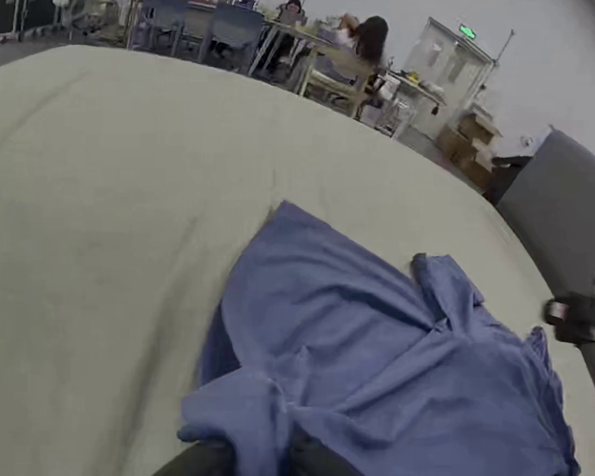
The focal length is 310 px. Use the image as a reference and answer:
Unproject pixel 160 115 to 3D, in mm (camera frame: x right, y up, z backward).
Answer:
(-256, 248, -538)

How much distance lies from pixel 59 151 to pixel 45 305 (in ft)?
0.89

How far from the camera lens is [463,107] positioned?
5.55 m

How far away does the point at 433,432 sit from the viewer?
25.4 centimetres

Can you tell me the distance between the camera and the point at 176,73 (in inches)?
32.44

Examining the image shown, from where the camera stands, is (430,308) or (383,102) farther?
(383,102)

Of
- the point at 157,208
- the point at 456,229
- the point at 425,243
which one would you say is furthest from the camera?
the point at 456,229

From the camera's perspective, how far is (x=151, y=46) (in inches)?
124.26

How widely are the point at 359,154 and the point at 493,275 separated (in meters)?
0.46

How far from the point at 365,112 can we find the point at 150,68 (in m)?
3.23

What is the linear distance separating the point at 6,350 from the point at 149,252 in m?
0.17

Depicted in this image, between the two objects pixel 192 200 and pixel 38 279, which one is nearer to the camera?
pixel 38 279

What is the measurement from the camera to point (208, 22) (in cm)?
233.9

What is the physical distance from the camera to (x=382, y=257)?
0.46 metres

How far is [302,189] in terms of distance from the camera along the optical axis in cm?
51.3

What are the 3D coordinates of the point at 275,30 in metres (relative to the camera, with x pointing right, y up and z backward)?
(-0.160, 2.172, -2.797)

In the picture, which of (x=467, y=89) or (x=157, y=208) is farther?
(x=467, y=89)

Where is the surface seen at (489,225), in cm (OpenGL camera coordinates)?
(67.4, 6.7, -96.9)

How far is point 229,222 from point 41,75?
28.74 inches

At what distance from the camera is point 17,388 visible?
0.14m

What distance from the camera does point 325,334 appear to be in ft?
0.95

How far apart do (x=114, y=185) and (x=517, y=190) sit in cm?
153.1

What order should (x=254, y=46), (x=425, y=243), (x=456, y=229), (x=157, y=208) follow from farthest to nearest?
(x=254, y=46) → (x=456, y=229) → (x=425, y=243) → (x=157, y=208)
